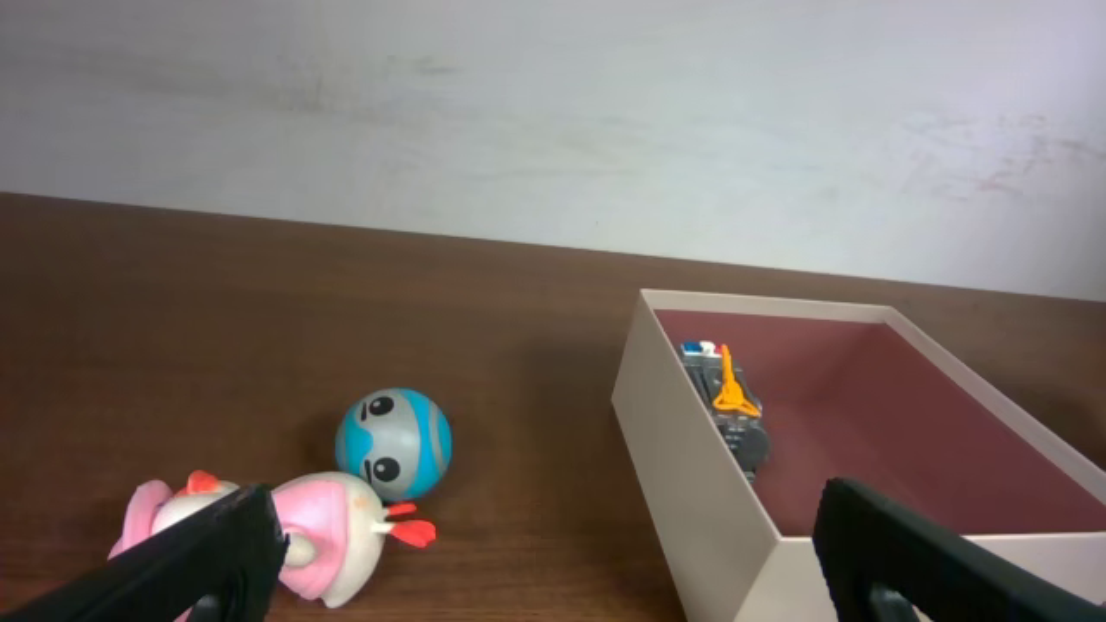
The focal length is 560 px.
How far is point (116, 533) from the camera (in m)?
0.262
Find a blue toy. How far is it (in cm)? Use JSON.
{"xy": [393, 446], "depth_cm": 27.0}
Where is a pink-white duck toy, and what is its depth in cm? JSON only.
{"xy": [332, 512], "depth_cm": 23.3}
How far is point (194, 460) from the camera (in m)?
0.306
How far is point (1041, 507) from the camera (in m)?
0.288
